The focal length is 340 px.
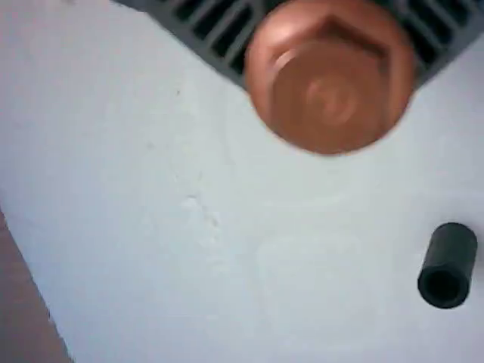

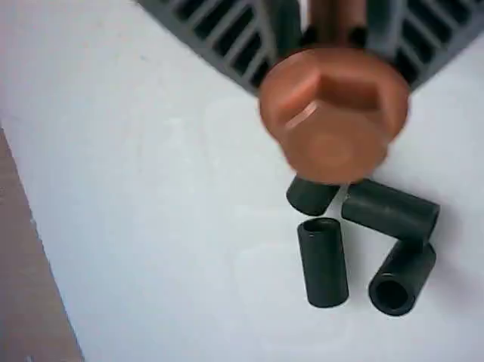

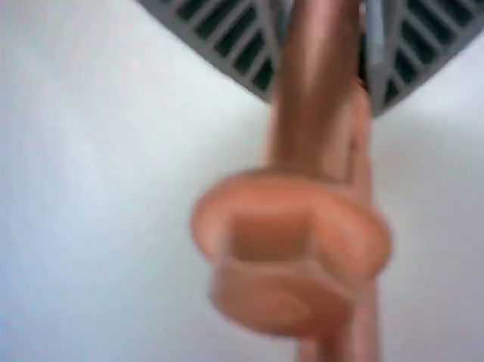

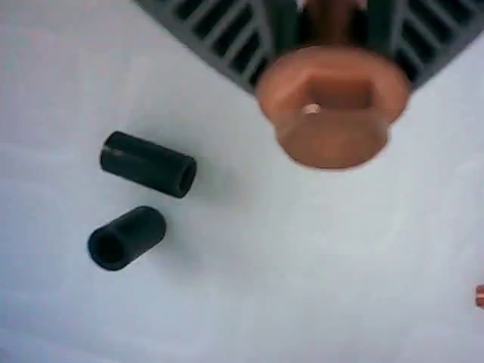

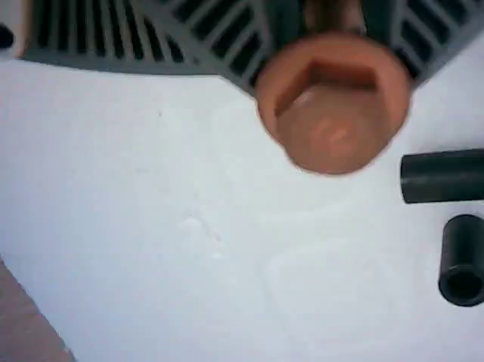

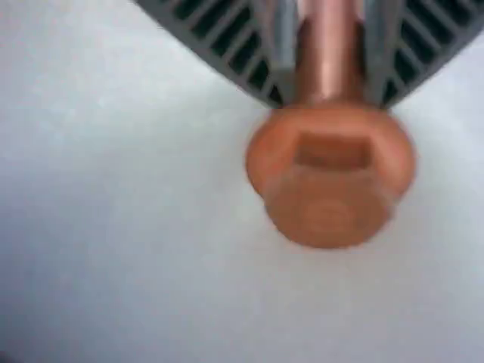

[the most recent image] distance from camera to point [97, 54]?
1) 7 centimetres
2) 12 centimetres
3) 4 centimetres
2

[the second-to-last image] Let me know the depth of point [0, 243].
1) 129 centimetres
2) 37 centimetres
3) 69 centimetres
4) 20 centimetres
4

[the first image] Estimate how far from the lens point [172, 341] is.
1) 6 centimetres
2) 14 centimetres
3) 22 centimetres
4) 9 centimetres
3

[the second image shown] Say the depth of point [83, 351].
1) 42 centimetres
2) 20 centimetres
2

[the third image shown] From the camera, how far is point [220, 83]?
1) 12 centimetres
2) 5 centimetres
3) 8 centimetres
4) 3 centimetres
1

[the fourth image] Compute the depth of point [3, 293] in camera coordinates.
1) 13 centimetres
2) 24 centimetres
2

